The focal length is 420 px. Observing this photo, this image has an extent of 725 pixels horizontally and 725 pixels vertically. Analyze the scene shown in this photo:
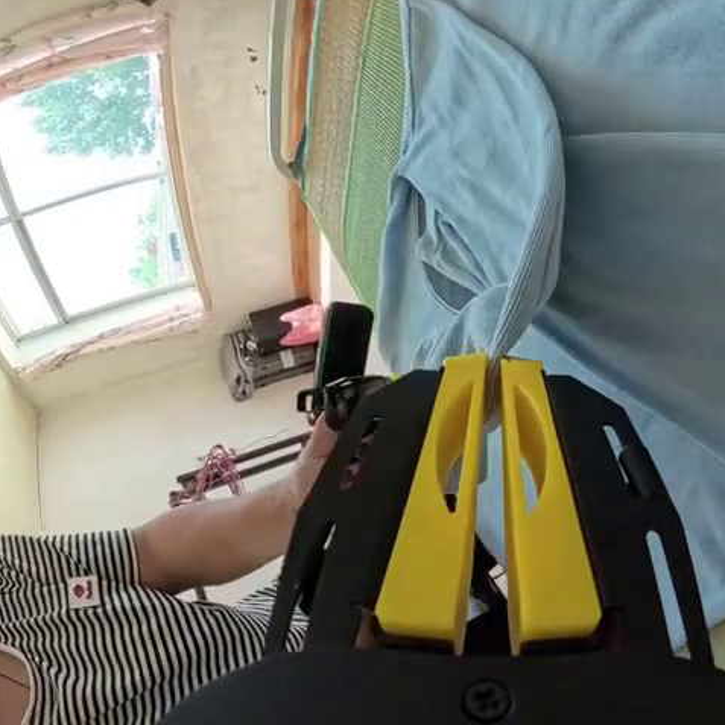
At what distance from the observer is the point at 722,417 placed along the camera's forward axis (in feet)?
0.704

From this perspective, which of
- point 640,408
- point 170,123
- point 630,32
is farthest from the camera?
point 170,123

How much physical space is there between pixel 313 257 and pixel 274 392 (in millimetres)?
1451

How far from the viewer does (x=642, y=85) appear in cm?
20.4

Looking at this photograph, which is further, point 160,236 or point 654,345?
point 160,236

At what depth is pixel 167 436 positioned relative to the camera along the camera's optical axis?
12.632ft

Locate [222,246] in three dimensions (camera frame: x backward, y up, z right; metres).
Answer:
(-3.583, 0.963, -1.229)

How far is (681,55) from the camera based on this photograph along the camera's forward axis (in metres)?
0.170

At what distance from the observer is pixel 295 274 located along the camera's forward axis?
4073 millimetres

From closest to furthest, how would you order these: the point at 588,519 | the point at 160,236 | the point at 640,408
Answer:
the point at 588,519, the point at 640,408, the point at 160,236

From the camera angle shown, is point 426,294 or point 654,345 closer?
point 654,345

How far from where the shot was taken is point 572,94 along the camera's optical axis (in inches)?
10.24

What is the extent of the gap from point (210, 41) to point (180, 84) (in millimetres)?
337

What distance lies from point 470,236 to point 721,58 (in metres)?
0.304

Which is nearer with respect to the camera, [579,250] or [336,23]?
[579,250]

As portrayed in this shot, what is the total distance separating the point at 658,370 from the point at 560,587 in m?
0.266

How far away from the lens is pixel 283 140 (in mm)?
1036

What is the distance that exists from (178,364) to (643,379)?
4.585m

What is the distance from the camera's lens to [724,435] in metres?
0.216

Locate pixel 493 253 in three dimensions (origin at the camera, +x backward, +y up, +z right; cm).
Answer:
(-40.6, 11.2, 12.8)

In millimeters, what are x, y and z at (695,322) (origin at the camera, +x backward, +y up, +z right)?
(-217, 28, 213)

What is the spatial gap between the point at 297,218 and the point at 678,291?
3642mm

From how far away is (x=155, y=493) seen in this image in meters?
3.426
